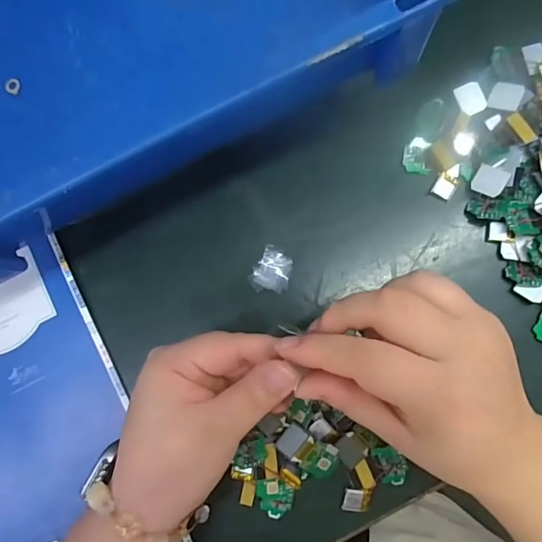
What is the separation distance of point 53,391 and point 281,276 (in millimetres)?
178

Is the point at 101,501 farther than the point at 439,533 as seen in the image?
No

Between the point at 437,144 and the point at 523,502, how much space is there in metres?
0.23

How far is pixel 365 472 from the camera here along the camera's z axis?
299 millimetres

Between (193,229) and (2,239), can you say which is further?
(193,229)

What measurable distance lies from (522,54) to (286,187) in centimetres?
19.1

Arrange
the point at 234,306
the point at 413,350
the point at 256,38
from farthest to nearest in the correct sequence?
the point at 234,306
the point at 256,38
the point at 413,350

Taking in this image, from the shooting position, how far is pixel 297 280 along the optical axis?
321mm

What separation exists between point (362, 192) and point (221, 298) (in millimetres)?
126

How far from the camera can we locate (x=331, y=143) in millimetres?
324

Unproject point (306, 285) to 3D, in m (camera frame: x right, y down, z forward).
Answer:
(0.025, 0.010, 0.321)

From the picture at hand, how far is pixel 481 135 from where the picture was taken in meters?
0.32

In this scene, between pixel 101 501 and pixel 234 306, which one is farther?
pixel 234 306

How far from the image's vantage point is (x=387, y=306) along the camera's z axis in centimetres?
20.3

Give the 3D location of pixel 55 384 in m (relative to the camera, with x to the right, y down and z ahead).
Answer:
(-0.151, 0.079, 0.319)

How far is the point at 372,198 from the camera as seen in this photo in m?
0.33

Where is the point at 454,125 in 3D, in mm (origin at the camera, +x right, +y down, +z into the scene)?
(129, -102, 320)

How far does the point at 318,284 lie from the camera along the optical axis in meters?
0.32

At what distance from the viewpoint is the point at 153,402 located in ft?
0.75

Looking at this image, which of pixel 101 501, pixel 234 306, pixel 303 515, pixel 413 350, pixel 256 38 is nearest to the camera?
pixel 413 350

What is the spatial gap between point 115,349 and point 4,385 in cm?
8.3

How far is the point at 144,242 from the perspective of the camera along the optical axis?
1.088 feet

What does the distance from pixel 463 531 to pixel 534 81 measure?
0.33 m
